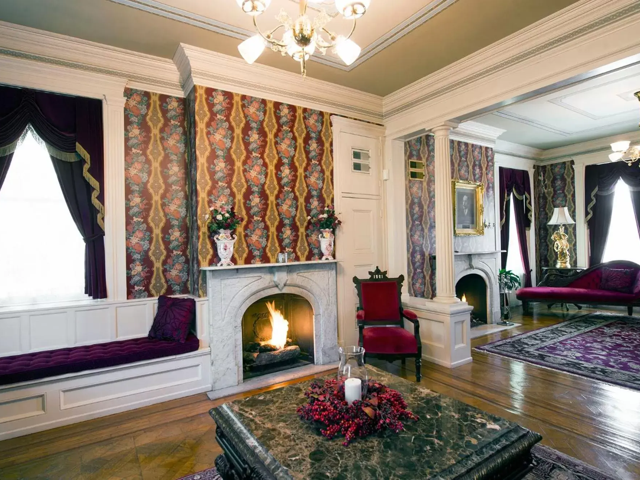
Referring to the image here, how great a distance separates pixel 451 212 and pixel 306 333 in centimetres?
252

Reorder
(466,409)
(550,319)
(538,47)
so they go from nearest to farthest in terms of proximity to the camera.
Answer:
(466,409) → (538,47) → (550,319)

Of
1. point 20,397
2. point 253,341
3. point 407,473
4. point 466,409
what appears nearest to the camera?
point 407,473

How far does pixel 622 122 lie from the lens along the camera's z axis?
20.9 feet

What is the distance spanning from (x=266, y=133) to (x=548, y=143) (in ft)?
21.1

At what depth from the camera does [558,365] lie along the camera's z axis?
4.28 m

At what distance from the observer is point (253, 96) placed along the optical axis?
4039mm

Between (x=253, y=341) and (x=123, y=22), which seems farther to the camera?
(x=253, y=341)

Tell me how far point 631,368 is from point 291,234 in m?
4.12

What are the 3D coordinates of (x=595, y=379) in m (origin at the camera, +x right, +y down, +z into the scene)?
(2.89, 1.47, 3.88)

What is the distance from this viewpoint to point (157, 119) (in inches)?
150

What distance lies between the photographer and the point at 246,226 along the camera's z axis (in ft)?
12.9

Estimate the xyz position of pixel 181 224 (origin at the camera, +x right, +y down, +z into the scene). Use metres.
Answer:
(-1.56, -0.17, 3.92)

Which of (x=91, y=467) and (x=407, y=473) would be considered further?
(x=91, y=467)

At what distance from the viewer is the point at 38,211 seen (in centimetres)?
333

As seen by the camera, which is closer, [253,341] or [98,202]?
[98,202]

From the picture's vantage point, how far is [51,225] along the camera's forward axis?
3383mm

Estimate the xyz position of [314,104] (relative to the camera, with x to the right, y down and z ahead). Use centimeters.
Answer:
(-7, -172, 449)

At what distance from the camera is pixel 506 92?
3.72 metres

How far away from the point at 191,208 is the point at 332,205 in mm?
1755

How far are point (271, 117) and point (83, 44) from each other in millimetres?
1959

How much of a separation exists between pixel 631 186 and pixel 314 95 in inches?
267

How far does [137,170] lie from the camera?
12.1ft
